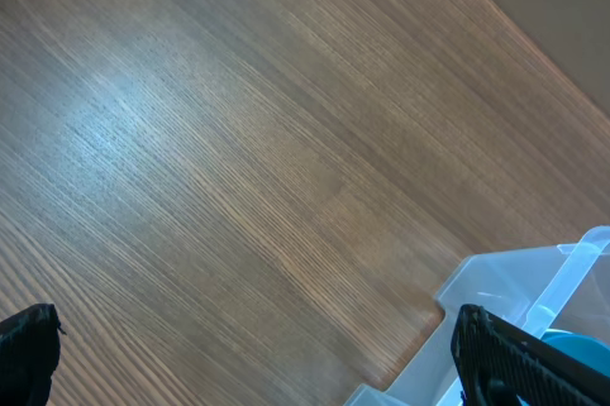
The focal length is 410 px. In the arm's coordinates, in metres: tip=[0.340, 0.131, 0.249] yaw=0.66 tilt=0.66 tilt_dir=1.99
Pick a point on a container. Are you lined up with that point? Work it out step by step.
Container: pixel (608, 264)
Going straight down, the gripper lands at: (200, 273)
Offset right in the picture ≈ 0.285 m
Offset up in the picture ≈ 0.010 m
Picture right, in the arm's axes = (cos(yaw), sin(yaw)) = (cos(0.66), sin(0.66)) = (0.790, 0.613)
Picture up, in the arm's axes = (-sin(yaw), cos(yaw)) = (-0.613, 0.790)
Move = offset right × picture right + offset up × picture up = 0.285 × (0.790, 0.613) + 0.010 × (-0.613, 0.790) = (0.219, 0.183) m
New position = tip + move = (0.340, 0.131) + (0.219, 0.183) = (0.559, 0.314) m
Length of the move = √(0.219² + 0.183²) = 0.285 m
Lined up (within 0.02 m)? 0.285 ≥ 0.02, so no
